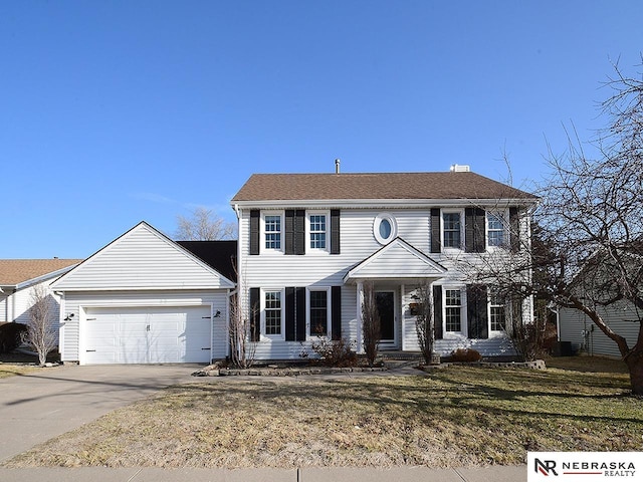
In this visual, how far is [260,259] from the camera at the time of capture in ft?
56.1

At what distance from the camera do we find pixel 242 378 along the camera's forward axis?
12727mm

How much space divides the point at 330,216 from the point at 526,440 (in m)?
11.9

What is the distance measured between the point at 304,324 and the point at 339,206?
4.43 m

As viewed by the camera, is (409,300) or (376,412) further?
(409,300)

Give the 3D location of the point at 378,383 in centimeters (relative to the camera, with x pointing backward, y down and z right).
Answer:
(-1101, 331, 132)

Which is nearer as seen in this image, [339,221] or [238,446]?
[238,446]

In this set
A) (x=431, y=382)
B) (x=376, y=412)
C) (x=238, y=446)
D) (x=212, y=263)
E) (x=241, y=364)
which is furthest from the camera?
(x=212, y=263)

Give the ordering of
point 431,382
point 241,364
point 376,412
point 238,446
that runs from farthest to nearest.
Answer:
point 241,364 → point 431,382 → point 376,412 → point 238,446

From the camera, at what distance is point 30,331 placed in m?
17.5

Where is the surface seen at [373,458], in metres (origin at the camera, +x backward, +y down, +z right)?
(-5.77, 2.65, 0.63)

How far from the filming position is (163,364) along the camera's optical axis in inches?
661

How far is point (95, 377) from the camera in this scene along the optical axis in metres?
13.6

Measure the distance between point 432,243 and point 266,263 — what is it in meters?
6.08

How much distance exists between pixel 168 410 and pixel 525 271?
23.9ft

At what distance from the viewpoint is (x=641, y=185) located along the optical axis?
7.28 m

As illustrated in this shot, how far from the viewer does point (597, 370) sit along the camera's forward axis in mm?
14508

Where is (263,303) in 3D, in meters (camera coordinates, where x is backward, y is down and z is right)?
(-16.95, 2.25, -2.07)

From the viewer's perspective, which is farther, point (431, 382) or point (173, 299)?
point (173, 299)

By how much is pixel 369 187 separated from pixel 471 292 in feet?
19.2

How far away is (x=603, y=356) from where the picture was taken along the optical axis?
1898cm

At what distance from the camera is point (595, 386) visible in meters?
10.8

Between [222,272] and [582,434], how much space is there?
13984 millimetres
